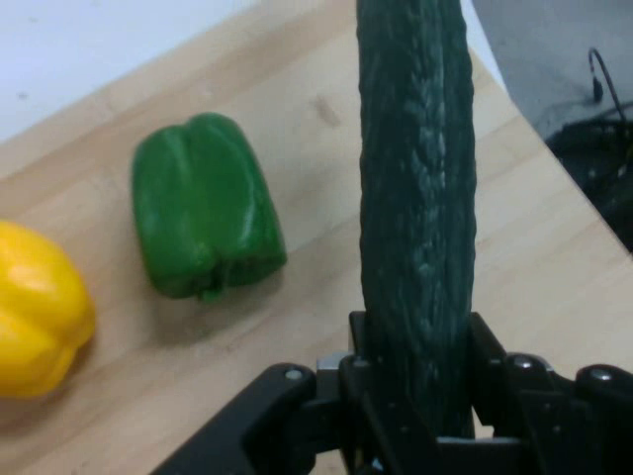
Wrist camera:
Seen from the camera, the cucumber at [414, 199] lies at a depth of 15.7cm.
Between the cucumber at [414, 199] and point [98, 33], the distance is 27.1cm.
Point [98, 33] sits 35.2cm from the camera.
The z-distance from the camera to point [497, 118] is 34.2cm.
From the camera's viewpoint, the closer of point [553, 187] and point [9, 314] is point [9, 314].
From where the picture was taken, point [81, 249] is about 32.4cm away.
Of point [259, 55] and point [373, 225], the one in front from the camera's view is point [373, 225].
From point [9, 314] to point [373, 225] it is 17.2cm.
